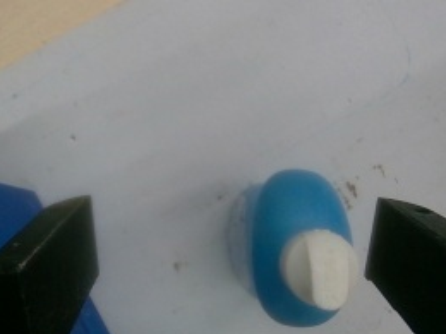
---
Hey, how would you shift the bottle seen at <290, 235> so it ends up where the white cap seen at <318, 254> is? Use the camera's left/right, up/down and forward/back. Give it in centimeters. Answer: Right 0.7 cm / down 0.7 cm / back 1.8 cm
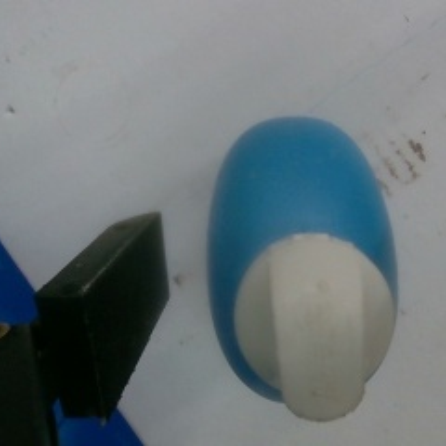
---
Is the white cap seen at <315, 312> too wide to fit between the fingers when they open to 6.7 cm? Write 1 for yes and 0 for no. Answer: 0
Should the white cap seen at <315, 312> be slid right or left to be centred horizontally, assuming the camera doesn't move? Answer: Left
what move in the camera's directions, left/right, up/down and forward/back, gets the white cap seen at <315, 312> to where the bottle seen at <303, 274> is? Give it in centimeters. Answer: Left 0.2 cm / up 0.7 cm / forward 0.4 cm
